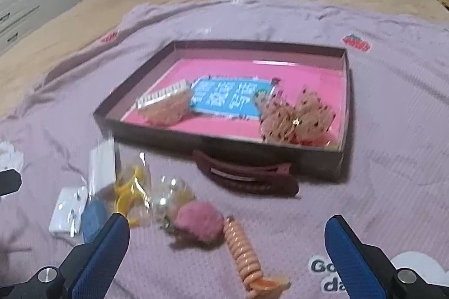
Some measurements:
If the robot was trying to centre the box near column 320, row 69, did its aim overshoot to the left?
[a] no [b] yes
b

After a quarter turn to the right, which edge would the box near column 320, row 69 be closer to, the top or bottom?
[a] top [b] bottom
b

